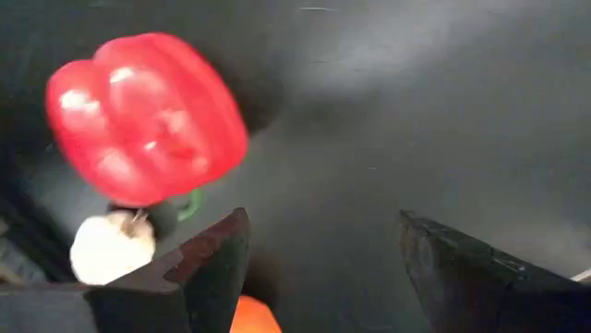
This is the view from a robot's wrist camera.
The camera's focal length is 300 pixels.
Which lies nearer to the arm's fingertips, the white garlic at [112, 249] or the red pepper at [149, 115]?
=> red pepper
